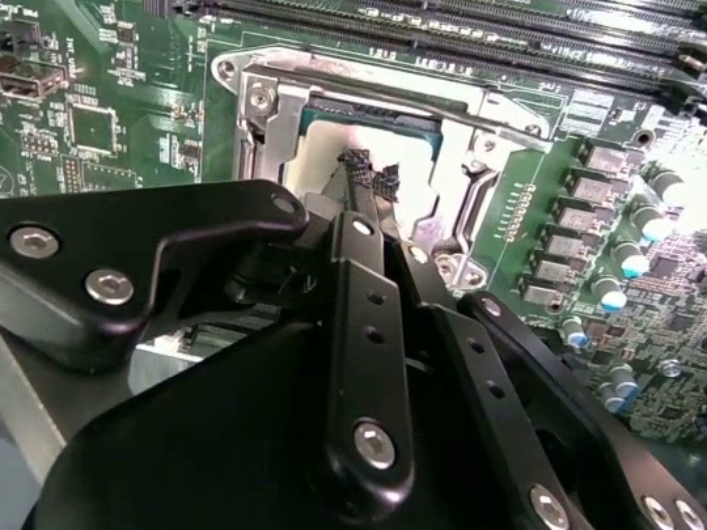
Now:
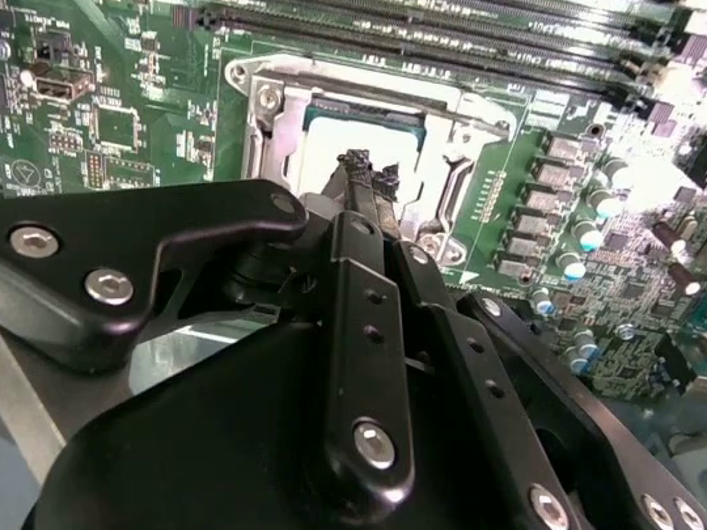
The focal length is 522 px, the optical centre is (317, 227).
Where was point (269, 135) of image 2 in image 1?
[261, 140]
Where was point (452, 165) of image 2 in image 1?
[472, 177]
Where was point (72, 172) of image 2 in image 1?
[48, 178]
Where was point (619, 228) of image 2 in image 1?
[668, 251]
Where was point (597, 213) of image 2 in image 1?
[643, 235]
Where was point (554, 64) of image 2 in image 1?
[597, 59]
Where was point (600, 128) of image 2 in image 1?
[649, 136]
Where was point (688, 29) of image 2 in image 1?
out of view
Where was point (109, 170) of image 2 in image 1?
[87, 177]
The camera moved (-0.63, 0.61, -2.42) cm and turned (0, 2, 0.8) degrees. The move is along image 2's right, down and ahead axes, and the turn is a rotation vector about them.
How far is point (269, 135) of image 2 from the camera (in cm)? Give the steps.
Same point in image 1: (261, 140)
Lens distortion: small
With the camera's turn undone = (261, 140) rotated by (0, -2, -0.8) degrees = (241, 141)
Shift in x = 241 - 269 = -28 px
Pixels from centre = 241 - 317 = -76 px
Depth = (focal length · move right - pixels from centre · move ahead) / shift = (522 · (-0.63) - (-76) · (-2.42)) / (-28) = (-328.86 - 183.92) / (-28) = -512.78 / (-28) = 18.3 cm
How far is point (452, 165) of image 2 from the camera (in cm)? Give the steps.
Same point in image 1: (472, 177)
Lens distortion: small
With the camera's turn undone = (472, 177) rotated by (0, -2, -0.8) degrees = (452, 175)
Shift in y = 175 - 165 = 10 px
Pixels from centre = 175 - 227 = -52 px
Depth = (focal length · move down - pixels from centre · move ahead) / shift = (522 · 0.61 - (-52) · (-2.42)) / 10 = (318.42 - 125.84) / 10 = 192.58 / 10 = 19.3 cm
